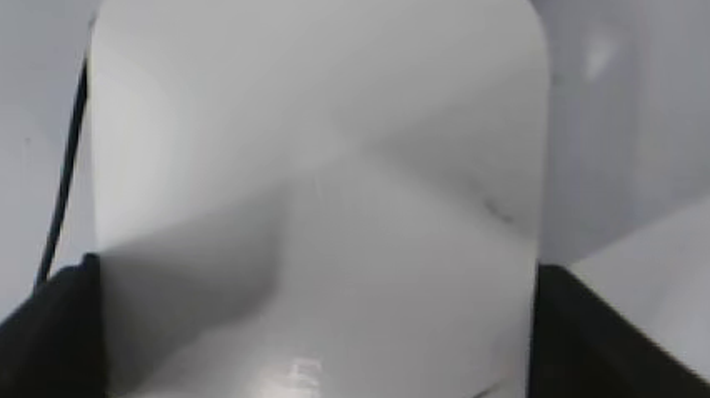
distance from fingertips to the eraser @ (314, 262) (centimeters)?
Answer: 1.8
